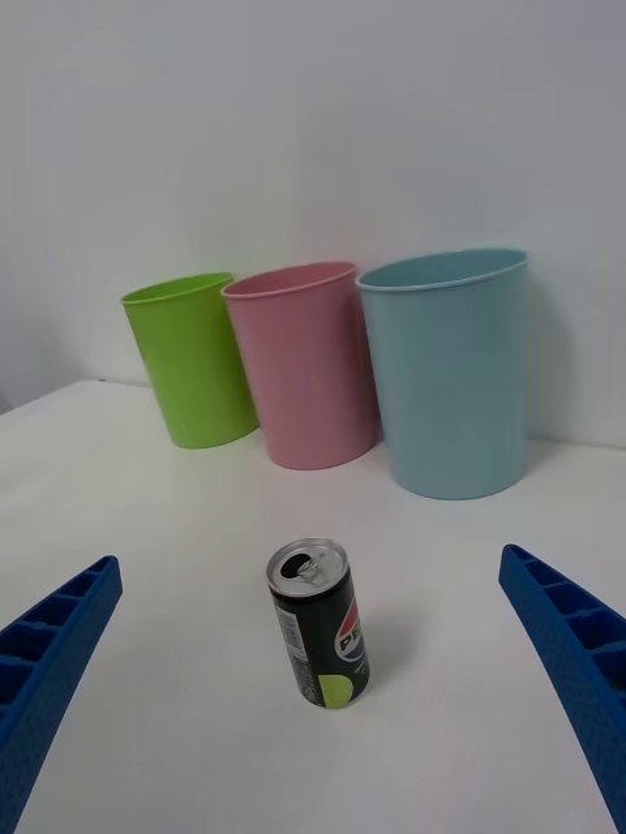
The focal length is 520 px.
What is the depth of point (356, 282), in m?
0.509
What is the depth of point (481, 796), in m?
0.275
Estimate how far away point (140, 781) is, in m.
0.317
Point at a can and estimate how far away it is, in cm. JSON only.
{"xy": [320, 622], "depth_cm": 30.6}
